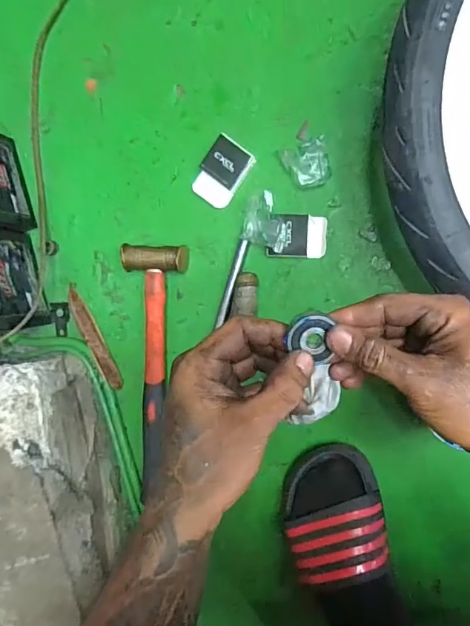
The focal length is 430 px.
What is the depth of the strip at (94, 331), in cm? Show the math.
Opposite edges: (69, 288), (119, 390)
Physical span ≈ 14.0 cm
Span in the image = √((119 - 69)² + (390 - 288)²) = 114 px
Distance = focal length × physical span / span in the image = 430 × 14.0 / 114 = 52.8 cm
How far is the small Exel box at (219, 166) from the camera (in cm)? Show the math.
Opposite edges: (239, 144), (203, 200)
Physical span ≈ 7.6 cm
Span in the image = √((239 - 203)² + (200 - 144)²) = 67 px
Distance = focal length × physical span / span in the image = 430 × 7.6 / 67 = 48.8 cm
